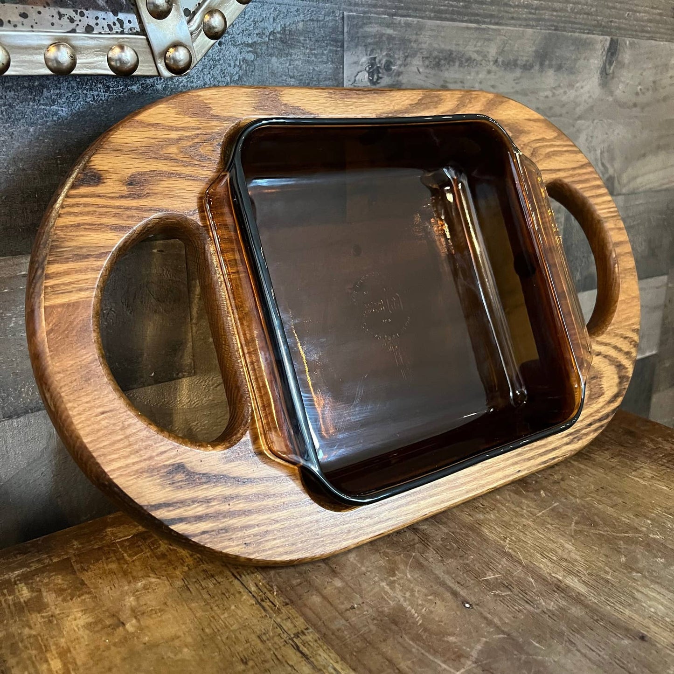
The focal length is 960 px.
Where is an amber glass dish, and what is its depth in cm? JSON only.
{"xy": [406, 296], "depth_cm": 58.2}
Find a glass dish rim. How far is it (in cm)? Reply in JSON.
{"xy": [278, 323], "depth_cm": 48.5}
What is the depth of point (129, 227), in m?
0.463
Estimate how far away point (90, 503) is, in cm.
58.0
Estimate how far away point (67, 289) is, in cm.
44.7
